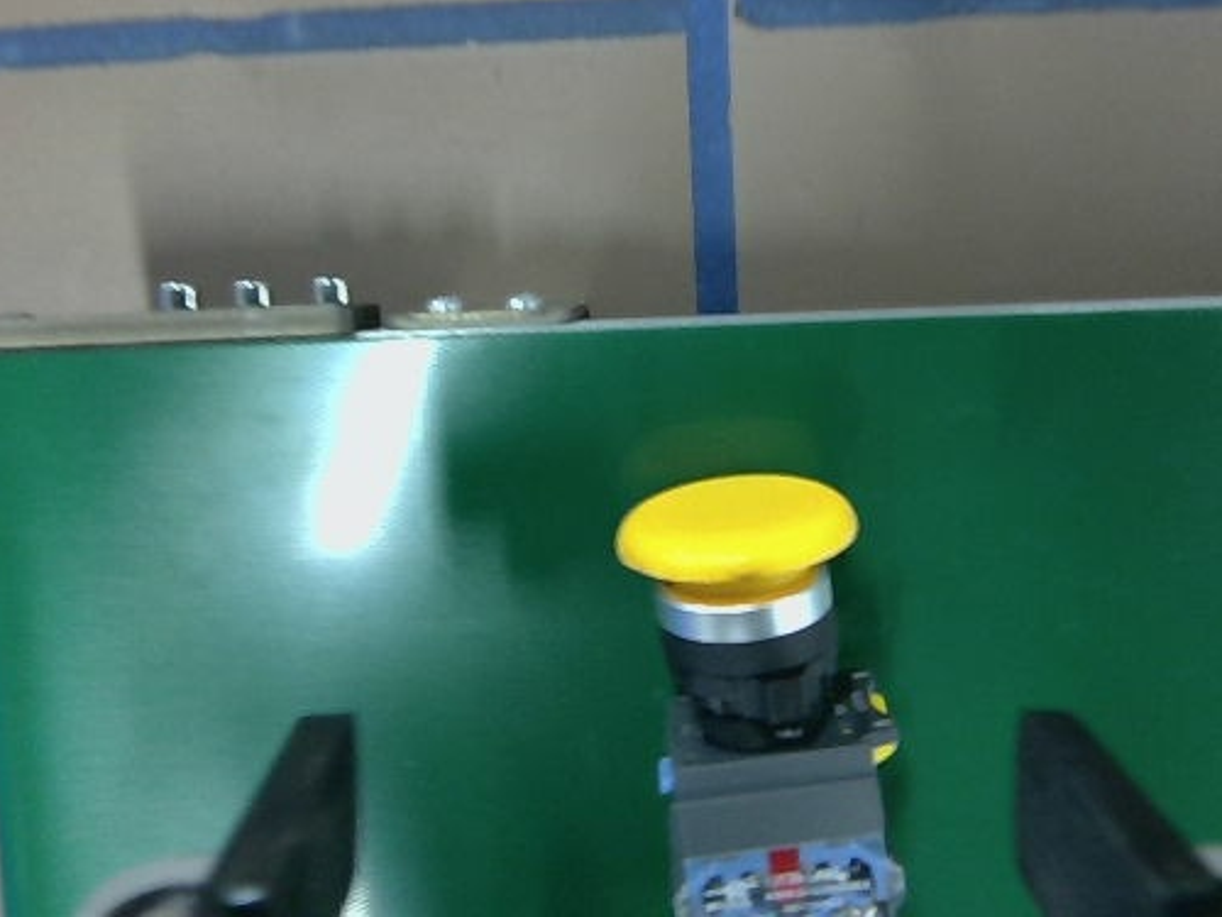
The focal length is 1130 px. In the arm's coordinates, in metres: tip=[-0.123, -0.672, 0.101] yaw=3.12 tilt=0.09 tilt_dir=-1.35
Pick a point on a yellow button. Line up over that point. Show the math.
Yellow button: at (746, 536)
Where the gripper would land: (689, 667)
Offset right in the picture ≈ 0.011 m
Offset up in the picture ≈ 0.022 m
Picture right, in the arm's axes = (cos(yaw), sin(yaw)) = (cos(3.12), sin(3.12)) = (-1.000, 0.022)
Picture up, in the arm's axes = (-sin(yaw), cos(yaw)) = (-0.022, -1.000)
Move = offset right × picture right + offset up × picture up = 0.011 × (-1.000, 0.022) + 0.022 × (-0.022, -1.000) = (-0.011, -0.022) m
Goal = tip + move = (-0.123, -0.672) + (-0.011, -0.022) = (-0.134, -0.694) m
Distance to move = √((-0.011)² + (-0.022)²) = 0.025 m
Lined up already (within 0.02 m)? 0.025 ≥ 0.02, so no
